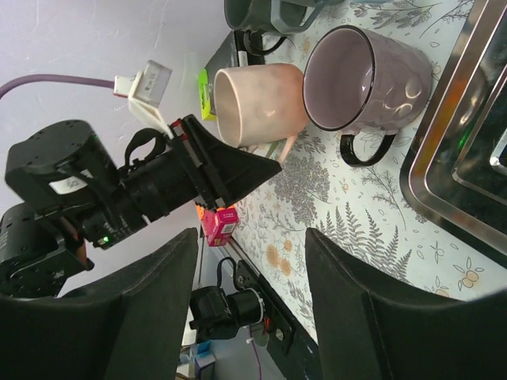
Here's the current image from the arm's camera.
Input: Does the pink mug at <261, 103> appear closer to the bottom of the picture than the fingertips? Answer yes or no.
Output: no
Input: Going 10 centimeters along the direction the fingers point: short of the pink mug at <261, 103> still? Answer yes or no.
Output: yes
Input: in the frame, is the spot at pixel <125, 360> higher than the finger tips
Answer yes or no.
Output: no
